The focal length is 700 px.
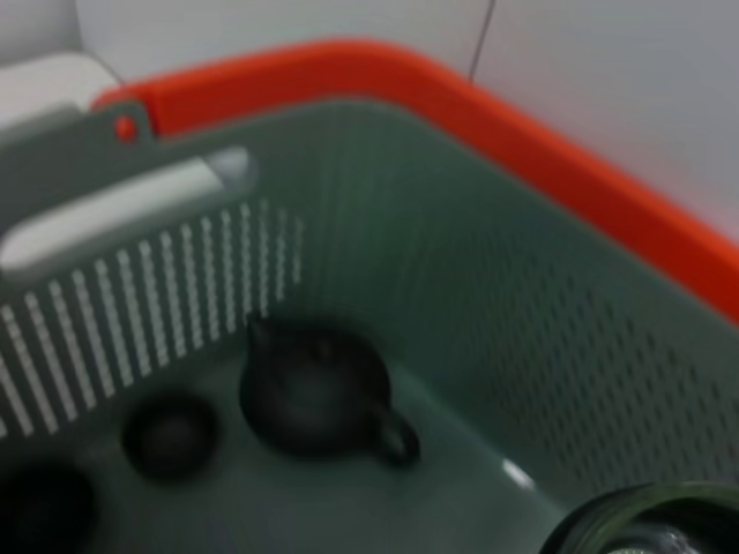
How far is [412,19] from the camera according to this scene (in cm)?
33.2

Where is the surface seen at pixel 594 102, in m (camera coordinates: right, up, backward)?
(0.086, 0.071, -0.280)

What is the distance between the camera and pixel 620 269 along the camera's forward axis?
28.0cm

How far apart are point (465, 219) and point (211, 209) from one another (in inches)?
4.62

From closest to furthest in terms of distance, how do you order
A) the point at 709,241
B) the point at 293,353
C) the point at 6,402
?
the point at 709,241 → the point at 6,402 → the point at 293,353

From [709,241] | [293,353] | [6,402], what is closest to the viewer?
[709,241]

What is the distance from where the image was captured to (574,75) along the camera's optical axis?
11.09 inches

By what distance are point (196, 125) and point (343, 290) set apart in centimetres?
14.9

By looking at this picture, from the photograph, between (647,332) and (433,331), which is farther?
(433,331)

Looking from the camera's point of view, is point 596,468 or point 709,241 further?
point 596,468

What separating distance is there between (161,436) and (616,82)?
0.893ft

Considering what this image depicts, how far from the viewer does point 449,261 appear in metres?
0.35

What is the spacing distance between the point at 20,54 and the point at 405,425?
46.7cm

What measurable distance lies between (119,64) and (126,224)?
0.34 m

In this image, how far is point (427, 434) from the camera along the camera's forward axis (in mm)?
399

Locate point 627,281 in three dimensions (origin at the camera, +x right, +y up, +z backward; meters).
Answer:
(0.100, -0.001, -0.281)

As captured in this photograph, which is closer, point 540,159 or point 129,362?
point 540,159

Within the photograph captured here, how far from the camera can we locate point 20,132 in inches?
9.41

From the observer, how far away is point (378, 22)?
0.35 m

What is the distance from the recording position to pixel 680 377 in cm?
28.4

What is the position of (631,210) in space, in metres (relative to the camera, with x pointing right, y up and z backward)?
(0.097, 0.026, -0.268)

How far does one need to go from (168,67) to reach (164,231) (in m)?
0.27

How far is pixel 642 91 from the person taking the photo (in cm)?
26.4
